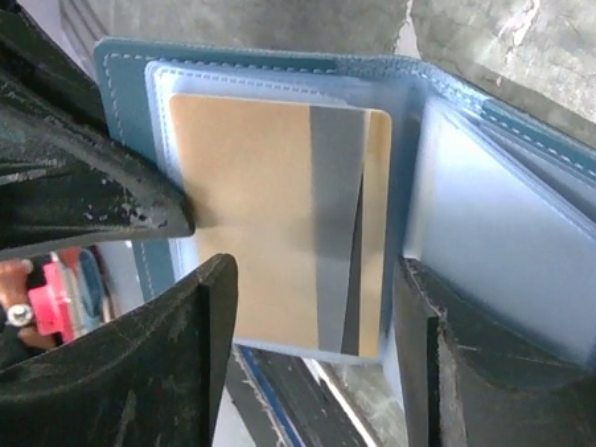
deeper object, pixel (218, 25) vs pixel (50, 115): pixel (218, 25)
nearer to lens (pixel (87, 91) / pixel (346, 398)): pixel (87, 91)
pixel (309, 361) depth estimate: 24.8 centimeters
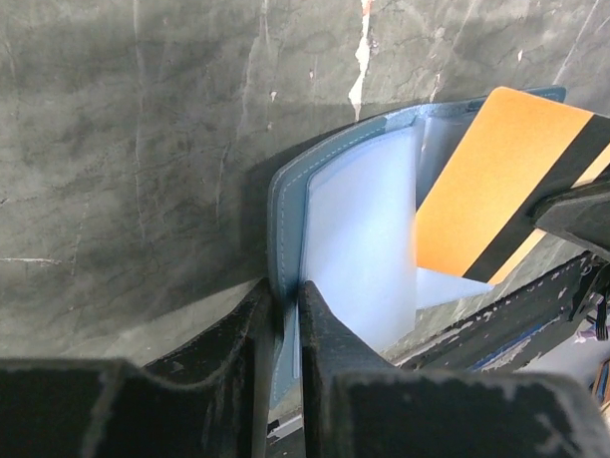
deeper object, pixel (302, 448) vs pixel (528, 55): pixel (302, 448)
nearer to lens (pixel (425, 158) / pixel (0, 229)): pixel (0, 229)
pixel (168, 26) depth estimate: 10.1 centimeters
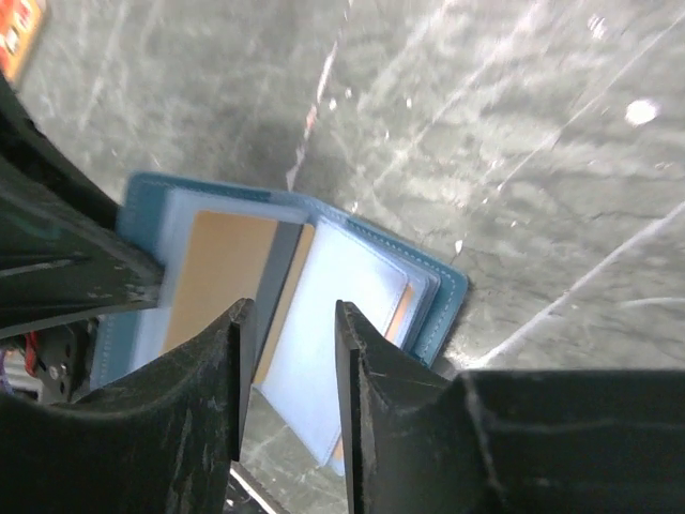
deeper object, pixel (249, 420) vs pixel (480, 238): pixel (249, 420)
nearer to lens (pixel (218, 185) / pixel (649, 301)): pixel (649, 301)
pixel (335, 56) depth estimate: 19.8 centimeters
